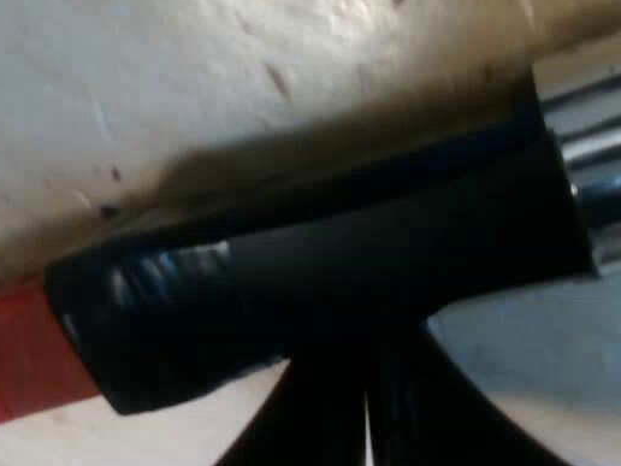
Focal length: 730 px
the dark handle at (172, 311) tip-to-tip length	7.0 centimeters.
